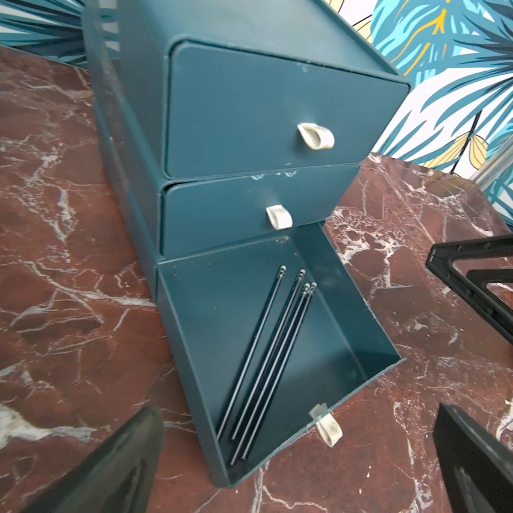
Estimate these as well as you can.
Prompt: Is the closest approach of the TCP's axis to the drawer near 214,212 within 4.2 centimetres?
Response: no

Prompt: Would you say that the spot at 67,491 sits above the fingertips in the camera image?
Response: no

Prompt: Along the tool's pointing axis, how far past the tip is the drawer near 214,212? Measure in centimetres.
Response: 14.1 centimetres

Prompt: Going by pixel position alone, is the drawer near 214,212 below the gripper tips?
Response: no

